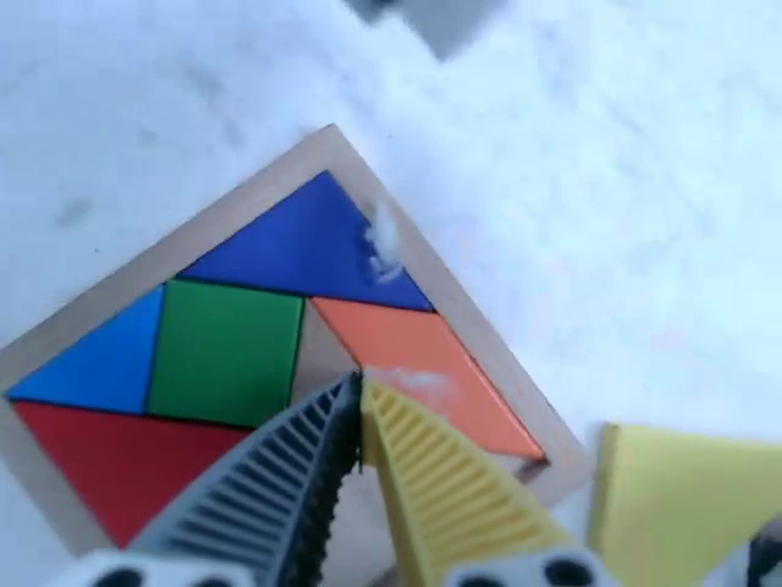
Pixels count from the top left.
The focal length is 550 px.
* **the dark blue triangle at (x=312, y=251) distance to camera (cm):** 15
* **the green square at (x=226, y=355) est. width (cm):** 4
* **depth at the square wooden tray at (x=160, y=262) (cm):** 15
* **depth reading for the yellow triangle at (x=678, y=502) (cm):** 16
